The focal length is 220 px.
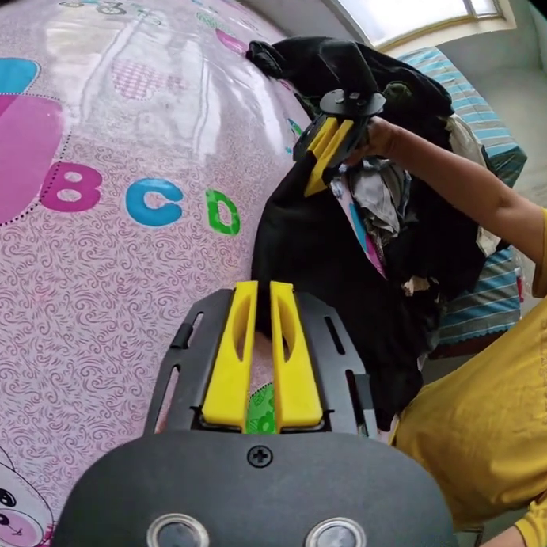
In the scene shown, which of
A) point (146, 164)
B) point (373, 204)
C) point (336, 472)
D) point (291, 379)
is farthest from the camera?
point (373, 204)

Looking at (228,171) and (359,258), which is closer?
(228,171)

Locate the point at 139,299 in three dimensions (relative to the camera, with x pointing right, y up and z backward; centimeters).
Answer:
(-10.0, -1.9, -14.7)

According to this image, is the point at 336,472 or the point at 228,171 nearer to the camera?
the point at 336,472

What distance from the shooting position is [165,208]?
181 millimetres

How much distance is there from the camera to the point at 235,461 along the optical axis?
0.04 metres

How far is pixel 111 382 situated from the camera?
11.6cm

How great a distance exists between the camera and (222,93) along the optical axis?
30.5 centimetres

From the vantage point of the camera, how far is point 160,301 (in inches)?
6.17

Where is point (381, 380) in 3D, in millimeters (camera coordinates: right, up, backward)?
(251, -236, -438)

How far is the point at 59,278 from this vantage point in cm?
11.0

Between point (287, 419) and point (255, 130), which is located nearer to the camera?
point (287, 419)

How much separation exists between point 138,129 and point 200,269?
16.8cm

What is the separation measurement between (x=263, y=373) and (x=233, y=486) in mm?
189

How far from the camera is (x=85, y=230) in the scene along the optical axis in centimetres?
13.0

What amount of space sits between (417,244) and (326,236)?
2.069 ft

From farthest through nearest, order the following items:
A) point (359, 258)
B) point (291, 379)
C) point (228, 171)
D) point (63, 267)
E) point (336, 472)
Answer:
point (359, 258), point (228, 171), point (63, 267), point (291, 379), point (336, 472)

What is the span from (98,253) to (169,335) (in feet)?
0.28

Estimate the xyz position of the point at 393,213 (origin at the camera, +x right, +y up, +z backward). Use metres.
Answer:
(0.419, 0.212, -0.708)

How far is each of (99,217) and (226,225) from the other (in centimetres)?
12.3

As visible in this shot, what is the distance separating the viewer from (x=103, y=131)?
0.15 m

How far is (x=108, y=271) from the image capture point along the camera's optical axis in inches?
5.38

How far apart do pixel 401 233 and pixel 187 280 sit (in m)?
0.80
